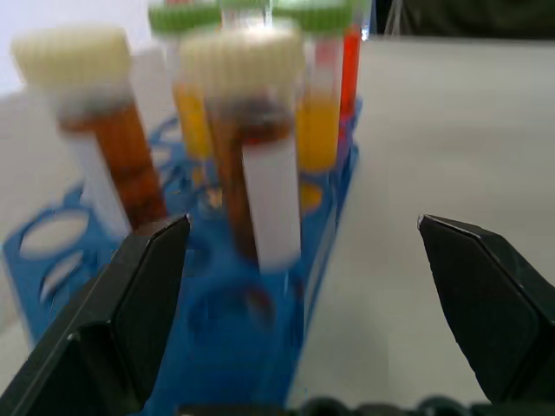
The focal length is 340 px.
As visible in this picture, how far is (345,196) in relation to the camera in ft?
0.819

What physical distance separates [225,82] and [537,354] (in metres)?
0.095

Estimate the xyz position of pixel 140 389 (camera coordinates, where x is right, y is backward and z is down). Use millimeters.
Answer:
(-27, -66, 36)

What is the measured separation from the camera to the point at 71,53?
112 millimetres

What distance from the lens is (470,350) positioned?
0.255 ft

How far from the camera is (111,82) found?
0.386 ft

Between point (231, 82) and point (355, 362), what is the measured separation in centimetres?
12.2

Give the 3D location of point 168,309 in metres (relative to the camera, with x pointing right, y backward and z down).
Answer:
(-0.025, -0.080, 0.024)

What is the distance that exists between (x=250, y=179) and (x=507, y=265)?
7.5 cm

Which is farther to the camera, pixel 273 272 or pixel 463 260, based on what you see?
pixel 273 272

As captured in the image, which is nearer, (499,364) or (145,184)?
(499,364)

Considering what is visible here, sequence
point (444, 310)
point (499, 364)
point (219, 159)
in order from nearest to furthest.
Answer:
1. point (499, 364)
2. point (444, 310)
3. point (219, 159)

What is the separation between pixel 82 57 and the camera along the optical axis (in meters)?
0.113

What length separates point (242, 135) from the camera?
0.348 feet

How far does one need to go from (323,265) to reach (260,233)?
0.079 m

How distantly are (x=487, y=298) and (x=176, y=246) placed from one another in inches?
2.92

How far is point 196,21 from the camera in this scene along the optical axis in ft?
0.569

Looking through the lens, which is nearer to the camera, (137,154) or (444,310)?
(444,310)

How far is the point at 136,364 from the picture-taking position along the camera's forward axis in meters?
0.064

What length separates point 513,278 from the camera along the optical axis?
0.066 m

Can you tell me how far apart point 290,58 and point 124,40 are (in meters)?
0.069

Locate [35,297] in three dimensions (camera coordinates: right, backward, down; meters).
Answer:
(-0.102, -0.143, 0.038)

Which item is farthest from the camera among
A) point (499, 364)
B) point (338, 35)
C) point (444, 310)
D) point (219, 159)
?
point (338, 35)
